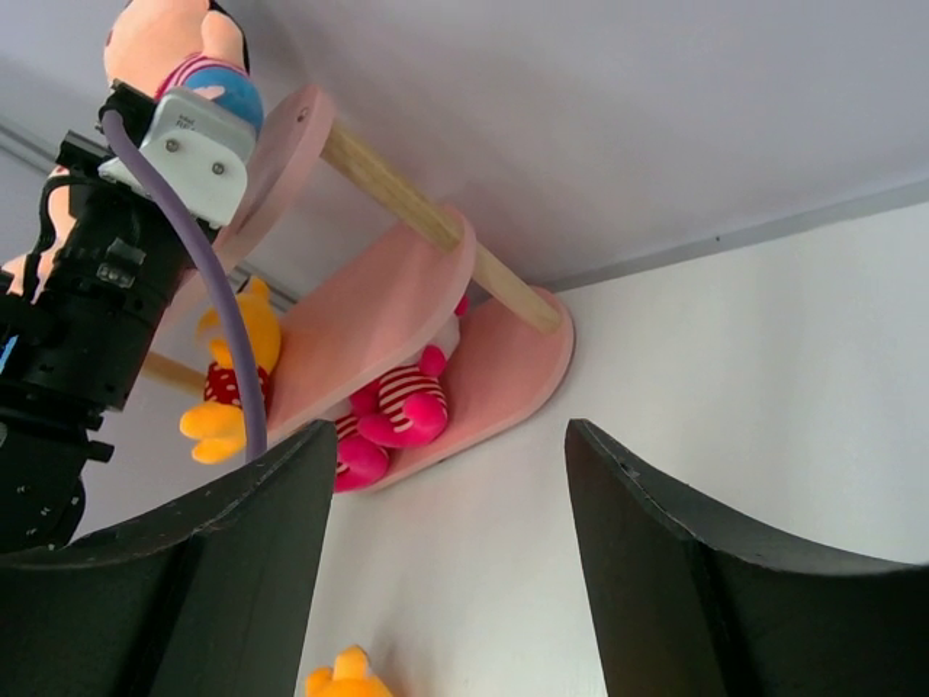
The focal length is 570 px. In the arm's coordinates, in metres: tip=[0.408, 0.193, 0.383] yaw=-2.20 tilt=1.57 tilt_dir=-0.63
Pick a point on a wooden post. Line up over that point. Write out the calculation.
Wooden post: pixel (346, 151)
Spot straight below the gripper: (820, 662)
Gap right in the image ≈ -0.133 m
Gap up in the image ≈ 0.317 m
Image right, in the arm's axes = (cos(yaw), sin(yaw)) = (cos(-2.20), sin(-2.20)) = (-0.589, -0.808)
Image up, in the arm's axes = (-sin(yaw), cos(yaw)) = (0.808, -0.589)
Move = gap right * image right + gap up * image up = -0.133 * (-0.589, -0.808) + 0.317 * (0.808, -0.589) = (0.334, -0.079) m
New position = tip + move = (0.408, 0.193) + (0.334, -0.079) = (0.742, 0.114) m
Distance to move = sqrt(0.334^2 + (-0.079)^2) = 0.343 m
Already lined up (within 0.02 m)? 0.343 >= 0.02, so no
